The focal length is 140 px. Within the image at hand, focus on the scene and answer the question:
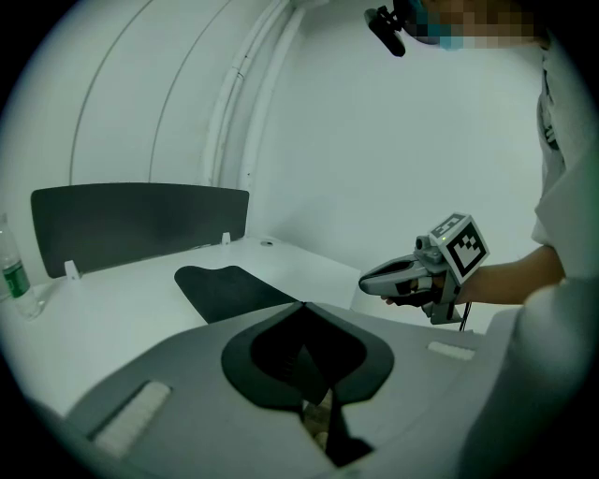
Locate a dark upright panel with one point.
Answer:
(141, 225)

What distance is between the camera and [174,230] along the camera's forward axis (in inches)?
15.65

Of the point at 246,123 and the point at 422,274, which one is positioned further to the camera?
the point at 246,123

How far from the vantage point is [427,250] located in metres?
0.17

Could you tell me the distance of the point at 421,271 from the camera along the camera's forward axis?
15.7cm

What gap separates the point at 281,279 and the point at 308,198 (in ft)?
1.49

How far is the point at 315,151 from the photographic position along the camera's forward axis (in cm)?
67.2

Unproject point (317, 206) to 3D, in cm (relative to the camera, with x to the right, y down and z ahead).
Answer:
(8.6, -16.1, 71.6)

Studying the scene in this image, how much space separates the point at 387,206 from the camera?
22.73 inches

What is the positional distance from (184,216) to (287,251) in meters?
0.47

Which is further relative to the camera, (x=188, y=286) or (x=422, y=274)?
(x=188, y=286)

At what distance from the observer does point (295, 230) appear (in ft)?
2.61

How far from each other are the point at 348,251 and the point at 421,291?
52.7 cm

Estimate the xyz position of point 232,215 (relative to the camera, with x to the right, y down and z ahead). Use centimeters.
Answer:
(-31.2, -9.9, 60.2)

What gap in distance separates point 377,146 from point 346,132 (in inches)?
6.63

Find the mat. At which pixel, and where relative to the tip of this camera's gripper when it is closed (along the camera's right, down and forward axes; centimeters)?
(225, 289), offset (-20.7, 8.4, 22.0)

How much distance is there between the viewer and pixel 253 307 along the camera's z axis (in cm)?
30.3

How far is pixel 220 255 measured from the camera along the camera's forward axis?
508 millimetres

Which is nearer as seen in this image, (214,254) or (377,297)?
(214,254)
